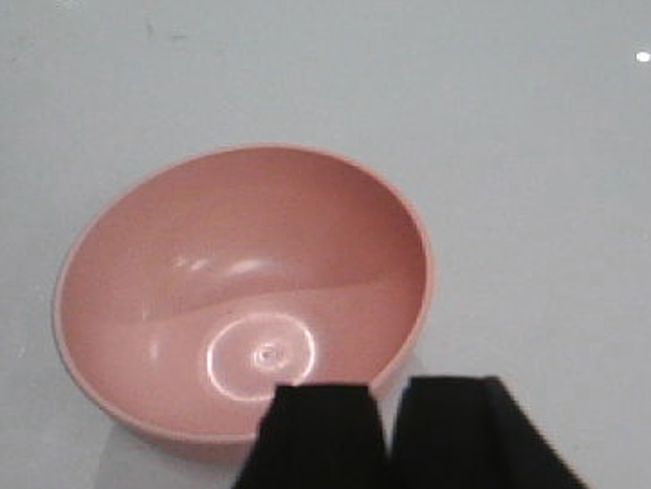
<question>What's the range from the camera to point (561, 399)?</question>
<answer>~34.6cm</answer>
<question>Work out how far point (343, 318) is from the camera's viewpoint.</question>
<answer>~35.7cm</answer>
<question>Seen from the camera, which is farther off, point (550, 477) or point (26, 302)?</question>
<answer>Point (26, 302)</answer>
<question>point (559, 314) vs point (431, 11), which is further away</question>
<answer>Point (431, 11)</answer>
